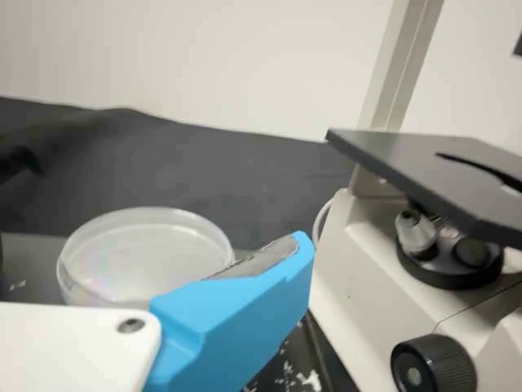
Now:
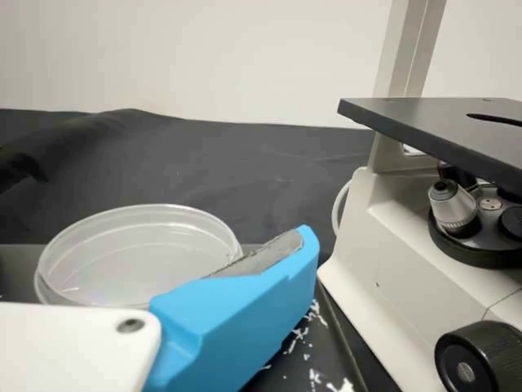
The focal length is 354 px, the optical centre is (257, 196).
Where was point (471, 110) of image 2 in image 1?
[439, 149]
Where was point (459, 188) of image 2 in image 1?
[422, 218]
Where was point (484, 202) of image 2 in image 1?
[443, 230]
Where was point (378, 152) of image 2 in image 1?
[357, 178]
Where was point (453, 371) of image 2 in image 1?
[404, 374]
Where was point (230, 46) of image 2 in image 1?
[229, 58]
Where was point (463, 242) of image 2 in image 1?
[423, 264]
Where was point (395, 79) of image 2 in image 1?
[377, 114]
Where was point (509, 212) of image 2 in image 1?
[463, 242]
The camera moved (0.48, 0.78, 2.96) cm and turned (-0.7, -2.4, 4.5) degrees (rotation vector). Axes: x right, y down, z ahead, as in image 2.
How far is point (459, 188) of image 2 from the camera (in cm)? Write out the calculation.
Match in image 1: (422, 218)
Lens distortion: small
With the camera's turn undone = (422, 218) rotated by (0.7, 2.4, -4.5) degrees = (441, 200)
Disparity in x = 441 - 459 = -18 px
Pixels from centre = 441 - 257 = 184 px
Depth = (focal length * move right - pixels from centre * move ahead) / disparity = (354 * 0.48 - 184 * 2.96) / (-18) = (169.92 - 544.64) / (-18) = -374.72 / (-18) = 20.8 cm
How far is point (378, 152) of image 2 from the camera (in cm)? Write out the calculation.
Match in image 1: (357, 178)
Lens distortion: small
With the camera's turn undone = (357, 178) rotated by (0.7, 2.4, -4.5) degrees = (371, 165)
Disparity in y = 165 - 152 = 13 px
Pixels from centre = 165 - 196 = -31 px
Depth = (focal length * move down - pixels from centre * move ahead) / disparity = (354 * 0.78 - (-31) * 2.96) / 13 = (276.12 - (-91.76)) / 13 = 367.88 / 13 = 28.3 cm
